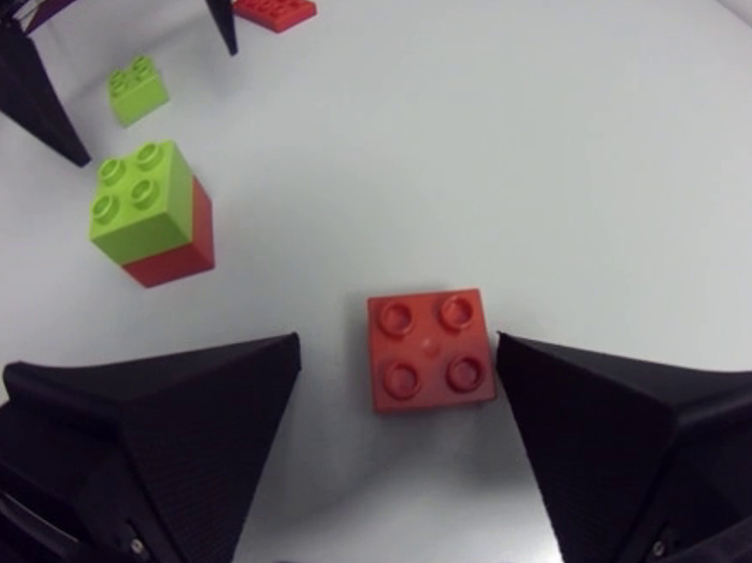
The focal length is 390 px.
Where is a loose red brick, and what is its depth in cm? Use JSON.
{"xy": [431, 349], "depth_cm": 10.0}
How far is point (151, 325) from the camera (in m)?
0.120
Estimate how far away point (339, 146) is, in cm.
16.0
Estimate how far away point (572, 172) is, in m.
0.155
